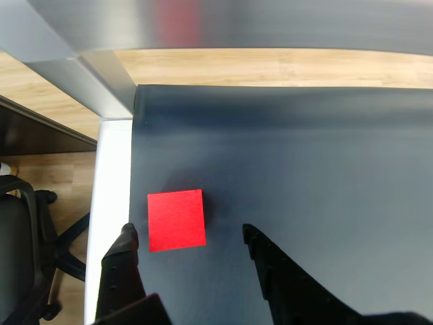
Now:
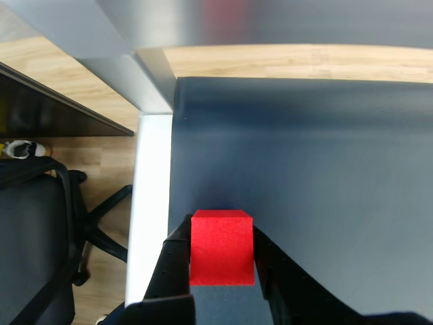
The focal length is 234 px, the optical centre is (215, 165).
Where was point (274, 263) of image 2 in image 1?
on the gripper
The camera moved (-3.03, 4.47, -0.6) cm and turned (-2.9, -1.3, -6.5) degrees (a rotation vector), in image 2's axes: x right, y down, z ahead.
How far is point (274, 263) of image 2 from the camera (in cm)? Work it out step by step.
In image 1: it moves with the camera, so can't triangulate
Depth by eye ≈ 10.3 cm
